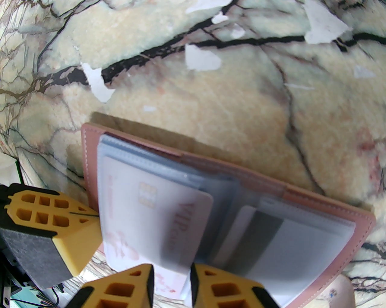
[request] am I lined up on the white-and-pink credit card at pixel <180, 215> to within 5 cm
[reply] Yes
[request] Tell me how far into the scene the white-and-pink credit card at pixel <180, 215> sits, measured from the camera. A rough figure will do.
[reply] Approximately 8 cm
